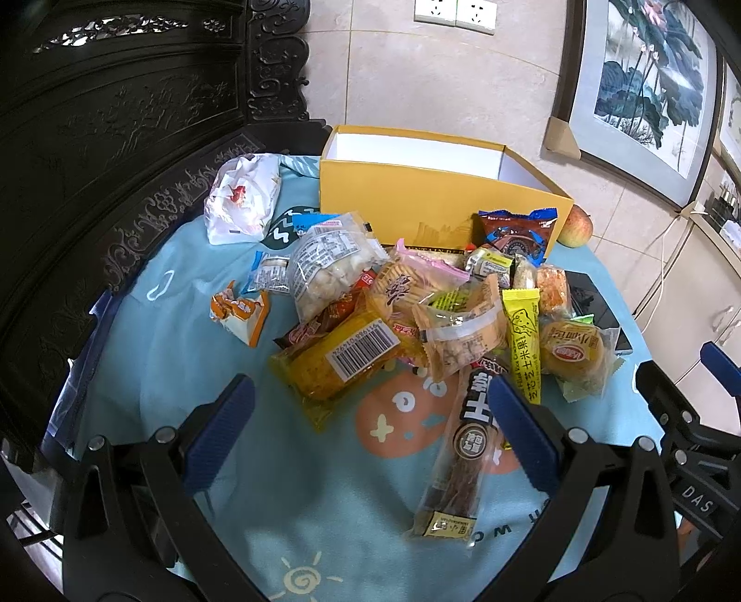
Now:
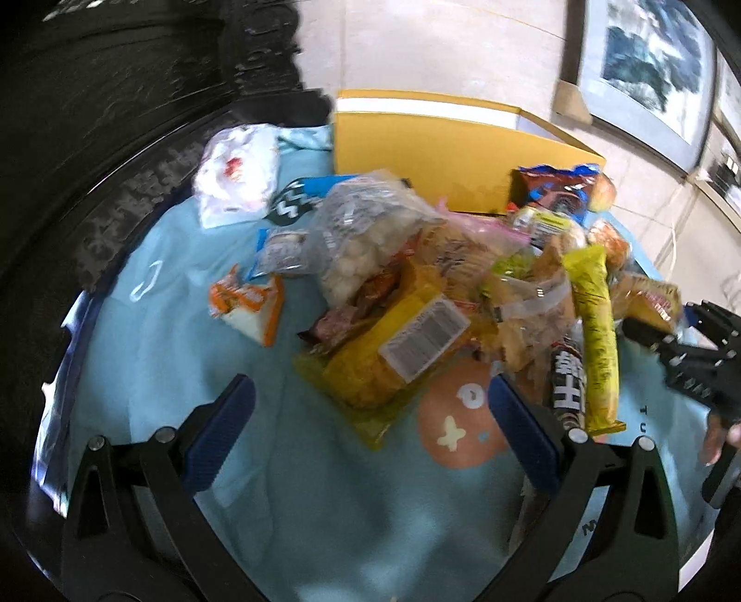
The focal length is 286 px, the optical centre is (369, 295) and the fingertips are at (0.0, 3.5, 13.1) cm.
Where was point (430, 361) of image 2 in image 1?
[361, 369]
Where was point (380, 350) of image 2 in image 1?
[326, 356]
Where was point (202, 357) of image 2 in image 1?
[201, 351]
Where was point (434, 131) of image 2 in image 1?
[403, 179]
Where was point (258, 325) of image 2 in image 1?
[246, 329]
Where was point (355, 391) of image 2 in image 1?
[306, 385]
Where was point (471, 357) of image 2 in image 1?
[411, 371]
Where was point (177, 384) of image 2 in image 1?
[180, 369]
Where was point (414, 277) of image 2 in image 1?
[364, 303]
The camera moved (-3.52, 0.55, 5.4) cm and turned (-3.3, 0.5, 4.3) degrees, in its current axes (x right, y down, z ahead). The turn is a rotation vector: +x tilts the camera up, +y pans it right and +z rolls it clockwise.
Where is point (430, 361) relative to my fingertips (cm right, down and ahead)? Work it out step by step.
In image 1: (361, 369)
Lens distortion: small
With the camera's turn undone = (361, 369) rotated by (3.3, -0.5, -4.3) degrees = (364, 352)
Disparity in x = 364 - 430 = -66 px
Pixels from centre = 364 - 369 = -5 px
Depth = (focal length * move right - pixels from centre * move ahead) / disparity = (286 * (-3.52) - (-5) * 5.4) / (-66) = (-1006.72 - (-27)) / (-66) = -979.72 / (-66) = 14.8 cm
Right of the camera: about 3.3 cm
Down from the camera: about 3.6 cm
Offset = (right, down, depth) - fingertips = (3.3, 3.6, 14.8) - (0.0, 3.5, 13.1) = (3.3, 0.1, 1.7) cm
Between the fingers? no
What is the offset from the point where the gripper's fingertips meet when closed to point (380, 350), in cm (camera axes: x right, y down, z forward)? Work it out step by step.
In image 1: (326, 356)
Lens distortion: small
With the camera's turn undone = (326, 356) rotated by (3.3, -0.5, -4.3) degrees = (328, 342)
Disparity in x = 328 - 380 = -52 px
Pixels from centre = 328 - 369 = -41 px
Depth = (focal length * move right - pixels from centre * move ahead) / disparity = (286 * (-3.52) - (-41) * 5.4) / (-52) = (-1006.72 - (-221.4)) / (-52) = -785.32 / (-52) = 15.1 cm
Right of the camera = (x - centre x) * depth / focal length = (380 - 369) * 15.1 / 286 = 0.6 cm
Down from the camera = (y - centre y) * depth / focal length = (350 - 295) * 15.1 / 286 = 2.9 cm
Offset = (right, down, depth) - fingertips = (0.6, 2.9, 15.1) - (0.0, 3.5, 13.1) = (0.6, -0.6, 2.0) cm
Between the fingers? no
